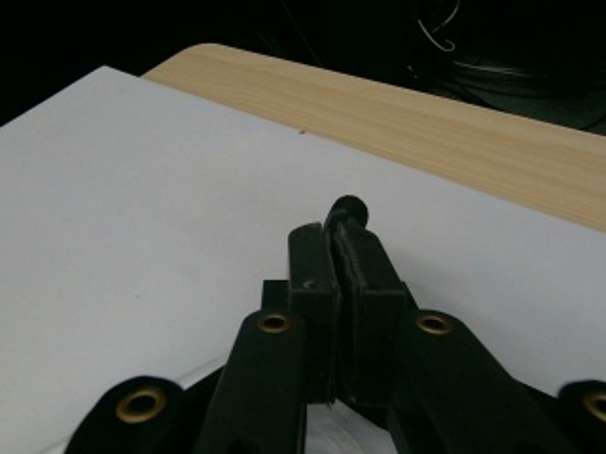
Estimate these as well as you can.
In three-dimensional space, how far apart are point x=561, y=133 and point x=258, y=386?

about 25.9 centimetres

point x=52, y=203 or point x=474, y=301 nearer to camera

point x=474, y=301

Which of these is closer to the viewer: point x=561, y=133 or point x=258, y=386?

point x=258, y=386

